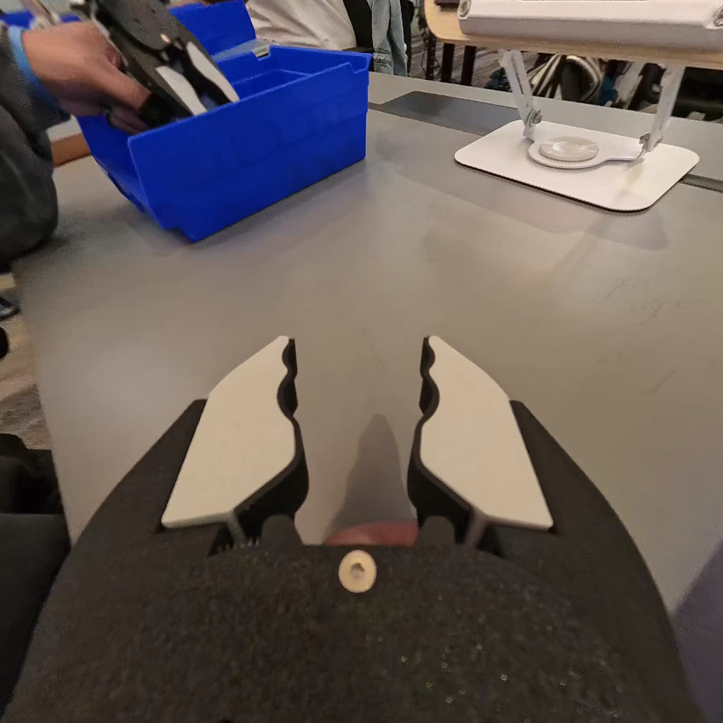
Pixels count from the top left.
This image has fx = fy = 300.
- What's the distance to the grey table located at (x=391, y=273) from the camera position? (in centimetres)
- 27.3 cm.
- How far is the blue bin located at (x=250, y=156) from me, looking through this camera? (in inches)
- 12.5 in.
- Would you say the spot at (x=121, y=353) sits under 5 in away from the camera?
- Nope.
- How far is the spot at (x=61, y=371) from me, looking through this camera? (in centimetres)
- 24.0 cm.
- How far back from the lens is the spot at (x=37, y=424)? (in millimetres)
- 1084 mm.
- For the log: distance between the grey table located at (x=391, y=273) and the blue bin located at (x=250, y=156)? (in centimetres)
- 20.2 cm.
